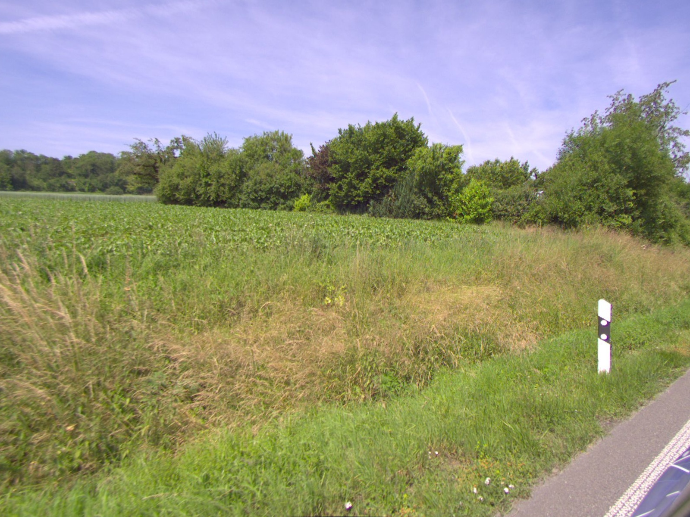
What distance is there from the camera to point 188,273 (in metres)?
5.80

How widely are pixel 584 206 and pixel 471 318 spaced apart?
65.7 feet

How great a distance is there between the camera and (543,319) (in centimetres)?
825

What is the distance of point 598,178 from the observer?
23782 mm

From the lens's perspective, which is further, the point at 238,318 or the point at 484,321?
the point at 484,321

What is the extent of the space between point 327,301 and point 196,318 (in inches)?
89.8

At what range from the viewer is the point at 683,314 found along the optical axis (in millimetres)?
9887

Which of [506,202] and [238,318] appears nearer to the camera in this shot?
[238,318]

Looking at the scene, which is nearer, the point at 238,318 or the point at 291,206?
the point at 238,318

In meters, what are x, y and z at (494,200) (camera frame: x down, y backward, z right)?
(-3.41, -26.16, 9.12)

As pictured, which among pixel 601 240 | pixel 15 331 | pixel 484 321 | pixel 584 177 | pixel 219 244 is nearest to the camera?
pixel 15 331

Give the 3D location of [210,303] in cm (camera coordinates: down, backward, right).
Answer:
(58, -569, -180)

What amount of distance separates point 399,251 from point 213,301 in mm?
5701

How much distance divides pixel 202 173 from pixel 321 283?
34.1 meters

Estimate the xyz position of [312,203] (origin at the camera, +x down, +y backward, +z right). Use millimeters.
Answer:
(-4096, -33207, -2565)

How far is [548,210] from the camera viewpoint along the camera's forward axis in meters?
25.2

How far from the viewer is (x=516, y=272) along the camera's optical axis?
9661 mm

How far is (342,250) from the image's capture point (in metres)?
9.02

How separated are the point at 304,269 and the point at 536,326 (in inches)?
161

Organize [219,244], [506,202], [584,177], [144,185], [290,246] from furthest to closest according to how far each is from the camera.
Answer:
[144,185], [506,202], [584,177], [219,244], [290,246]

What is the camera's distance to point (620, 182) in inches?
904

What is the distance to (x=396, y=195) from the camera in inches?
1182

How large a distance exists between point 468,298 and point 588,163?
70.6ft
